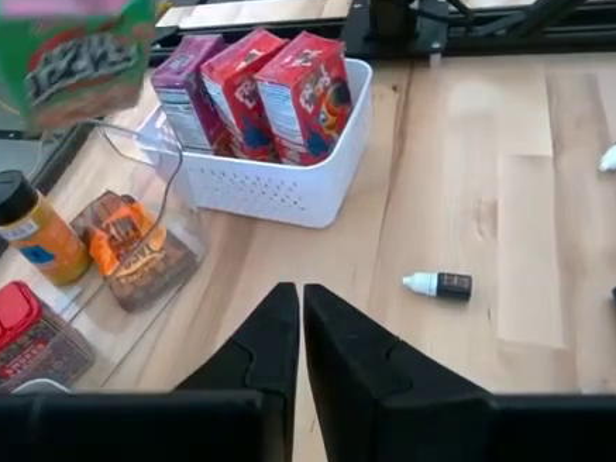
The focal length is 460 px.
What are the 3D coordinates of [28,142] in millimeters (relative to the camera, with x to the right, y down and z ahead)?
(-1380, -436, 2113)

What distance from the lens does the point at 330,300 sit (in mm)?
95

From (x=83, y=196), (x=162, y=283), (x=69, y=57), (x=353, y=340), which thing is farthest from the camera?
(x=83, y=196)

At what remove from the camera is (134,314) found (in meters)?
0.386

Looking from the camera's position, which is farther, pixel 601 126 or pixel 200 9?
pixel 200 9

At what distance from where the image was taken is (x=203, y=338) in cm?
36.3

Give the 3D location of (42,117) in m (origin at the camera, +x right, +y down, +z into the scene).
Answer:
(-0.135, -0.058, 0.218)

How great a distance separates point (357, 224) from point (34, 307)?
10.56 inches

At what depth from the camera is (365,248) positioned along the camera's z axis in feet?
1.304

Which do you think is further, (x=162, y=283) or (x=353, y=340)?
(x=162, y=283)

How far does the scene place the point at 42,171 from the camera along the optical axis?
509mm

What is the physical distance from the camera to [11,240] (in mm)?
361

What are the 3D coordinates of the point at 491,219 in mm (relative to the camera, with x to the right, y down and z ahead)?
(152, -10, 400)

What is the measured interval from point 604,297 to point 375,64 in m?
0.360

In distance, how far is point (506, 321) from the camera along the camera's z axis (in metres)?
0.342

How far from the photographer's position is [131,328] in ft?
1.239

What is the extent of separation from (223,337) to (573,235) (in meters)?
0.287

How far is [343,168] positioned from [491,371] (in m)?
0.189

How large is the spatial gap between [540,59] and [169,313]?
0.474 m

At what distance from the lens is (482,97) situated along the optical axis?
1.639ft

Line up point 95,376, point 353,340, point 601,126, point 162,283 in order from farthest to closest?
point 601,126
point 162,283
point 95,376
point 353,340

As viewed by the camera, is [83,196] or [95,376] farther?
[83,196]

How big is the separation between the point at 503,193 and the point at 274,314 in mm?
376
